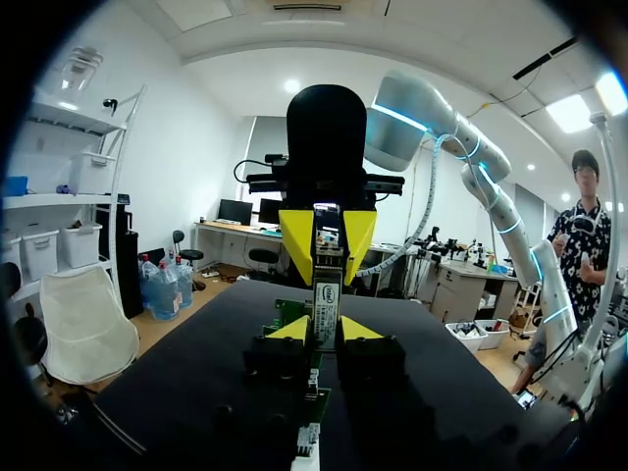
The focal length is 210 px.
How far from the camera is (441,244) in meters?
1.98

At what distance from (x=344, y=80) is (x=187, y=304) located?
2.81 metres

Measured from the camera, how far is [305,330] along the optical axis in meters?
0.10

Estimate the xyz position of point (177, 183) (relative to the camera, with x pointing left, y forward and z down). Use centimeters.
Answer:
(176.6, 196.7, -68.7)

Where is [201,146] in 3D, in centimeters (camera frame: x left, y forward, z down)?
(165.0, 223.6, -126.3)

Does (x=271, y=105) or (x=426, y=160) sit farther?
(x=426, y=160)

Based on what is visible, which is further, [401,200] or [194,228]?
[401,200]

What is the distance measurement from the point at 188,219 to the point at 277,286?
7.695 feet

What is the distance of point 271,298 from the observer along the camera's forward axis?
59.8 cm

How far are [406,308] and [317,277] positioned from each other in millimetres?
660

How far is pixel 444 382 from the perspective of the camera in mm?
274

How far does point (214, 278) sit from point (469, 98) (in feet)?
12.54

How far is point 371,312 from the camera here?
0.60 metres

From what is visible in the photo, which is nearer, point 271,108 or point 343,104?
point 343,104

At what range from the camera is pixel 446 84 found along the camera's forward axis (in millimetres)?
1301

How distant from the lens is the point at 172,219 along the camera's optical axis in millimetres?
2005

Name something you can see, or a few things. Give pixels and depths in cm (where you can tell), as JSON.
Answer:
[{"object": "rack", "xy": [306, 446]}, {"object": "optical module", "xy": [324, 295], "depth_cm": 10.6}]

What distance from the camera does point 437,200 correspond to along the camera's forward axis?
286.4cm
